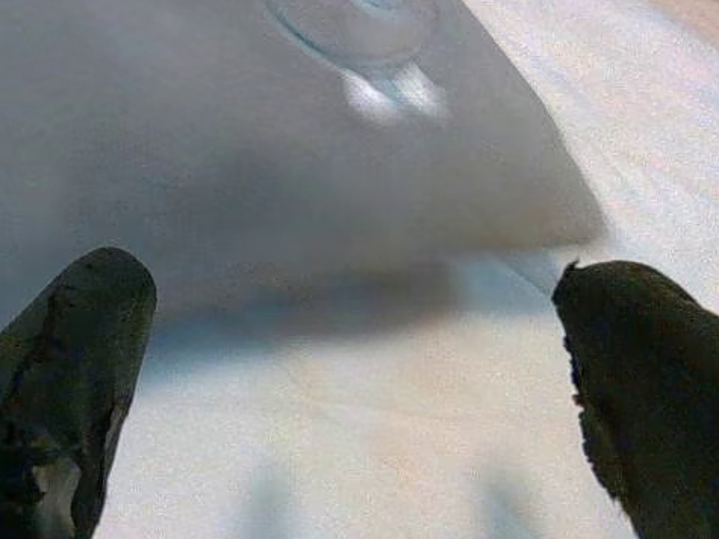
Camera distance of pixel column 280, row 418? It's 0.232 metres away.
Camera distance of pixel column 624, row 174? It's 0.314 metres away.
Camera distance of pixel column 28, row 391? It's 0.062 metres away.
